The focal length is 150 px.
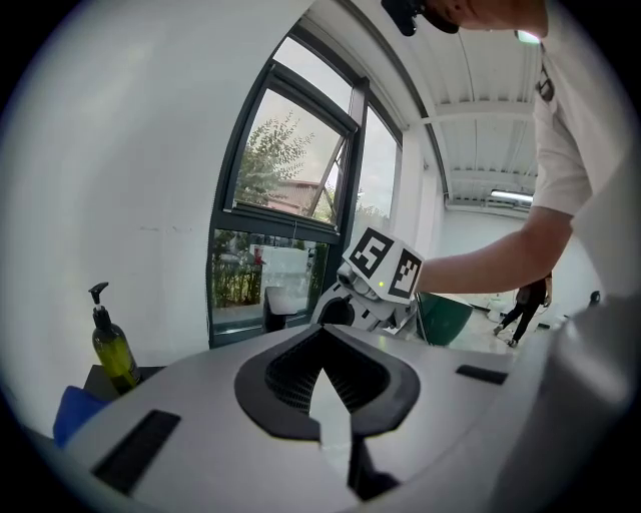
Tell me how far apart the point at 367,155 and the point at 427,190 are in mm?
1507

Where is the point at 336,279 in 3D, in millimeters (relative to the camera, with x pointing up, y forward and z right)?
(-177, 1018, 99)

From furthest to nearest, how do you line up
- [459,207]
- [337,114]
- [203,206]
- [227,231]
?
[459,207] → [337,114] → [227,231] → [203,206]

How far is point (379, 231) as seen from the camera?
0.571ft

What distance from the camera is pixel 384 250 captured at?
159mm

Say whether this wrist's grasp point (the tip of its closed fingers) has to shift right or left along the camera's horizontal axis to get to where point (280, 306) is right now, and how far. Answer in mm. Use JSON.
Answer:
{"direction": "left", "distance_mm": 72}

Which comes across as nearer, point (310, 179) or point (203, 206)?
point (203, 206)

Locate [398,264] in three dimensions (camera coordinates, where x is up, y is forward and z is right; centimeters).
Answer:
(-1.1, 14.6, 7.9)

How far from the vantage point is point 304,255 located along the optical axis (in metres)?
1.028

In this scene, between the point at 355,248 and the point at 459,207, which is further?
the point at 459,207

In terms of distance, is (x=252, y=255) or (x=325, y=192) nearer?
(x=252, y=255)

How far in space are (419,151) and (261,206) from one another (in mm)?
1761

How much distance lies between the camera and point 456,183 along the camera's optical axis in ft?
8.155

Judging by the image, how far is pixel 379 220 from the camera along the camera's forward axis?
1.623 metres

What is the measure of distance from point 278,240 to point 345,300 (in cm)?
73.7

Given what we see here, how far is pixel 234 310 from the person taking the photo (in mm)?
787

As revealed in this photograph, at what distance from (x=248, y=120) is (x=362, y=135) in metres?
0.809

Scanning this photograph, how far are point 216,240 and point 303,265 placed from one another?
1.865ft

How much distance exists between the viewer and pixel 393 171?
1.675 metres

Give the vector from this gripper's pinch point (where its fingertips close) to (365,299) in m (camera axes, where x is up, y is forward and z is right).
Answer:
(-0.006, 0.076, 0.048)

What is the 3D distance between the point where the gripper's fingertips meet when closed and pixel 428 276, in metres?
0.194

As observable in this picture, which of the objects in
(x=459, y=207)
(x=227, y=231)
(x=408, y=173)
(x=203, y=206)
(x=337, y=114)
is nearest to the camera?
(x=203, y=206)

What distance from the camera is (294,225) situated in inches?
29.43

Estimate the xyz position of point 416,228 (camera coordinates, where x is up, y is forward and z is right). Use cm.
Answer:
(25.4, 142.5, 99.0)

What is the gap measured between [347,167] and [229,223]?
82.4cm

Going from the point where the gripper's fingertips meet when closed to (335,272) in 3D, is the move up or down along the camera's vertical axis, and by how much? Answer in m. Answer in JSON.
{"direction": "down", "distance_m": 0.075}

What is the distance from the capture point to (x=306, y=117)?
732 millimetres
